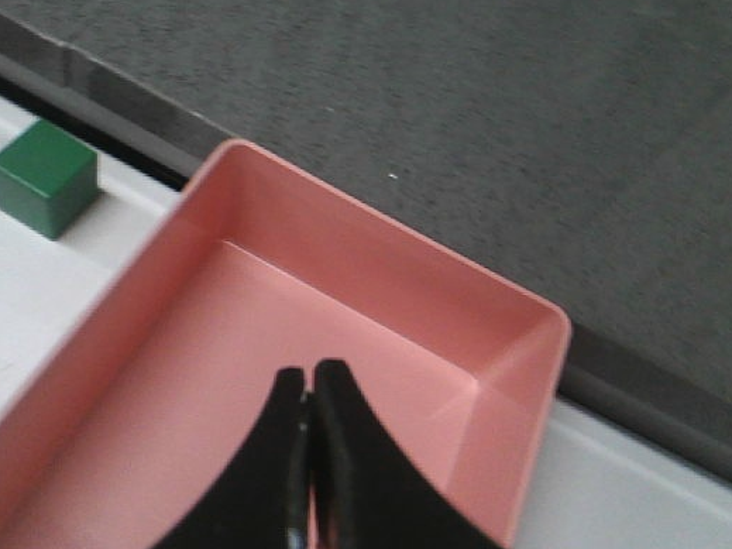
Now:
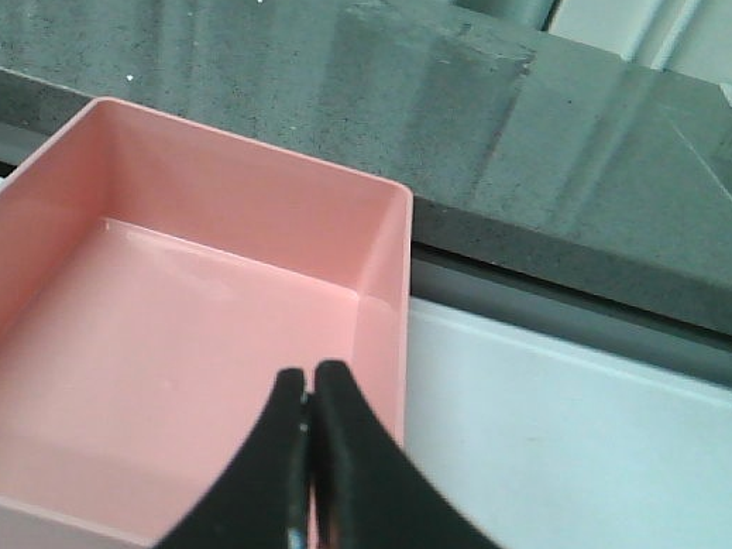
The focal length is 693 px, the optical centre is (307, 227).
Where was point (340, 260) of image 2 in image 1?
[468, 347]
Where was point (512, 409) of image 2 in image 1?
out of view
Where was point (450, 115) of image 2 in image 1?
[658, 155]
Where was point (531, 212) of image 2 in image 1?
[717, 354]
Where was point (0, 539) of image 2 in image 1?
out of view
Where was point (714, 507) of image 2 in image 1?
out of view
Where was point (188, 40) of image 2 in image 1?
[354, 10]
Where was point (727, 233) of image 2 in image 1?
out of view
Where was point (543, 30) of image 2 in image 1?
out of view
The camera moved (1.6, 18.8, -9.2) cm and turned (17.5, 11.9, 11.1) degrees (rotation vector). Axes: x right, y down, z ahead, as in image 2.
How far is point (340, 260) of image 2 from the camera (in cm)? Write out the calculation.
Same point in image 1: (468, 347)
Lens distortion: small
With the camera's turn undone = (468, 347) rotated by (-17.5, -11.9, -11.1) degrees = (372, 553)
Shift in y = 553 - 260 = 293 px
Pixels from centre = 553 - 227 = 326 px
Depth = (focal length * move down - pixels from centre * move ahead) / shift = (693 * 18.8 - 326 * (-9.2)) / 293 = (13028.4 - (-2999.2)) / 293 = 16027.6 / 293 = 54.7 cm
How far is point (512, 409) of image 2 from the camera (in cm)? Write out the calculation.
Same point in image 1: out of view, so can't triangulate
Depth by eye ≈ 49.6 cm
